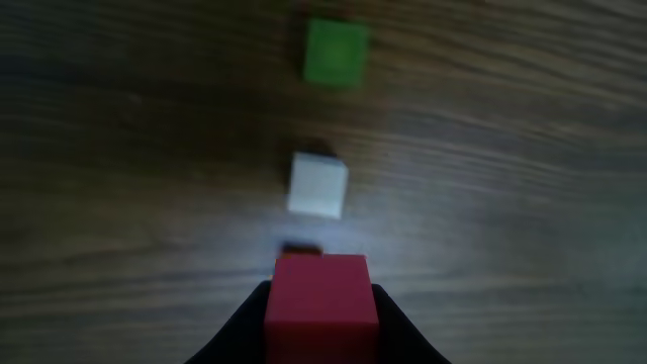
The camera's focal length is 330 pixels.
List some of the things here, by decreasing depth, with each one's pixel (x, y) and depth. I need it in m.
1. white cube: [317, 183]; 0.161 m
2. green cube: [337, 52]; 0.145 m

